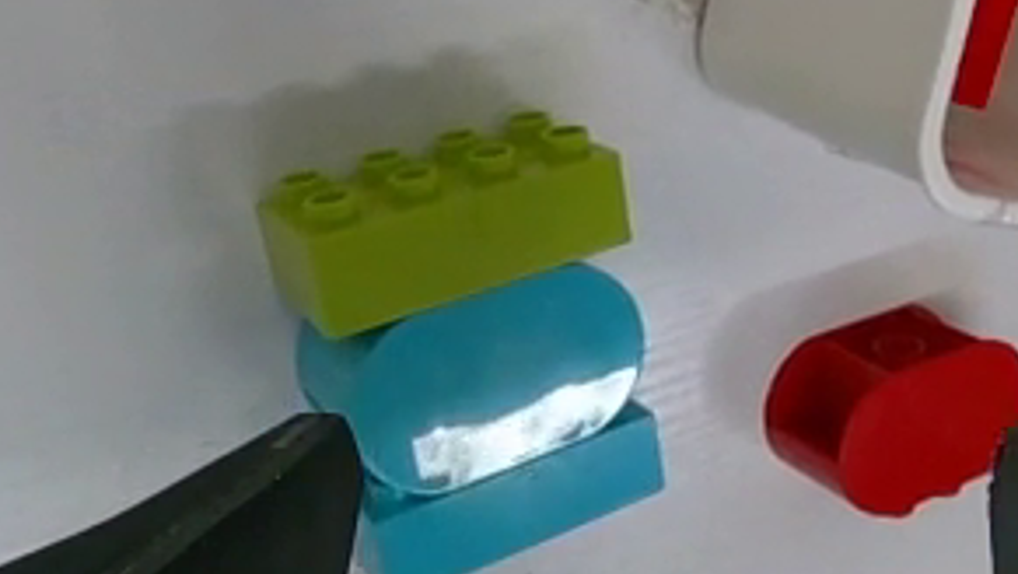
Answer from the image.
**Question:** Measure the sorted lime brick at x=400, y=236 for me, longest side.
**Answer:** 6.9 centimeters

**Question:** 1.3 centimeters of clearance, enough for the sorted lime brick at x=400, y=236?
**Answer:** no

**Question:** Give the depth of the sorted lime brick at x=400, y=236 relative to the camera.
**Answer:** 24.8 centimeters

